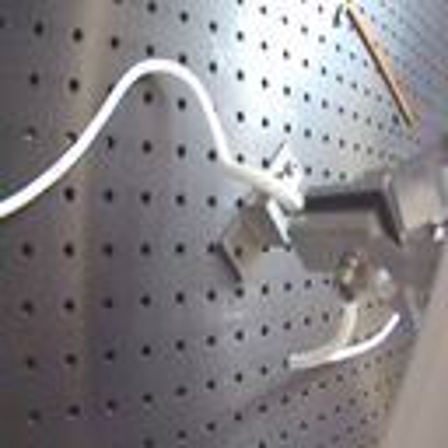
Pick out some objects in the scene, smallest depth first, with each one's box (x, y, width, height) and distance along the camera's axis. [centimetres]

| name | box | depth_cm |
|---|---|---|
| metal bracket | [220, 144, 84, 136] | 26.5 |
| white cable | [329, 312, 70, 52] | 34.8 |

